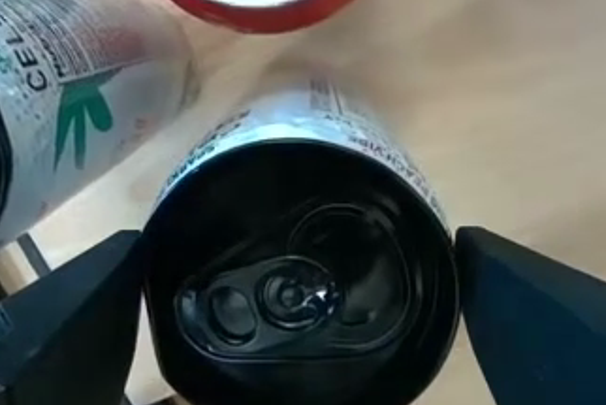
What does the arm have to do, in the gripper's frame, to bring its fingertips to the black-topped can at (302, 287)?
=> Move the gripper 0.1cm to the left, 0.2cm down and 0.6cm back.
